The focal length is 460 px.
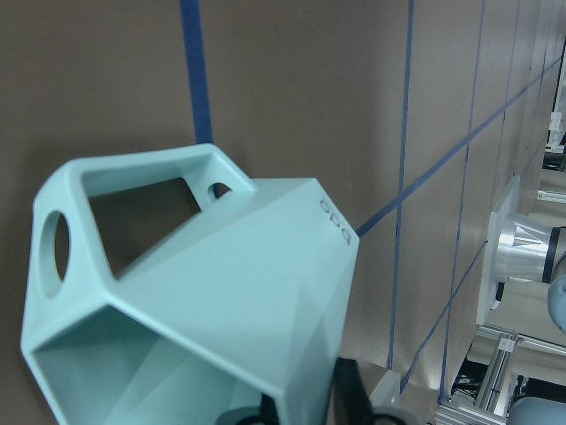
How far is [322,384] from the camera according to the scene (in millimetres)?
140

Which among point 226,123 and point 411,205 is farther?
point 411,205

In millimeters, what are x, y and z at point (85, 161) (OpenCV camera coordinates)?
(-55, -14, 127)

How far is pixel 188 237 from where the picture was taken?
0.131 metres

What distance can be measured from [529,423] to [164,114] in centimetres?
35.2

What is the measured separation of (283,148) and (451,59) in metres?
0.308

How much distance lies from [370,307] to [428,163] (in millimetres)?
166

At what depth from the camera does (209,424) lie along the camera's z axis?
159 mm

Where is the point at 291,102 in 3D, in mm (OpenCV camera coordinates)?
(5, -59, 248)

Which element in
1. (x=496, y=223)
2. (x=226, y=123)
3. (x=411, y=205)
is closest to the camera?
(x=226, y=123)

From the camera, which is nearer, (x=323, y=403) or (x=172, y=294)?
(x=172, y=294)

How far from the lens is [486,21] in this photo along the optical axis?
1.869ft

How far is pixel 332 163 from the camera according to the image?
0.301 meters

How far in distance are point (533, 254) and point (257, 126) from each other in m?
0.855

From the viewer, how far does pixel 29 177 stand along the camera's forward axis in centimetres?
13.7

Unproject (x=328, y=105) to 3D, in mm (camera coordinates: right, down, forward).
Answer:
(28, -65, 282)

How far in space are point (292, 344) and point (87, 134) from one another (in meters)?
0.095

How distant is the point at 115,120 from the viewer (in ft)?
0.521

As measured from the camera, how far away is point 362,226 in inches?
14.16

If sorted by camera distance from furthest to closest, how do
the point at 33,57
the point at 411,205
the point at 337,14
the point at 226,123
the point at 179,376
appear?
1. the point at 411,205
2. the point at 337,14
3. the point at 226,123
4. the point at 179,376
5. the point at 33,57

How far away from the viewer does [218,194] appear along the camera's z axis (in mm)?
200

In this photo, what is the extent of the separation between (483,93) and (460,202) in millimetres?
149

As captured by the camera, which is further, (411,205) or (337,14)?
(411,205)
